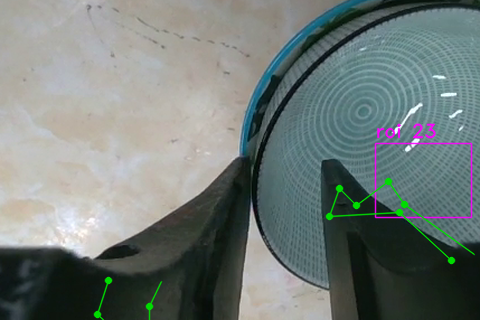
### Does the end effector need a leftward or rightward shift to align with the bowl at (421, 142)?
Should be right.

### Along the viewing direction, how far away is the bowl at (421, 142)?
It's roughly 18.0 cm from the lens.

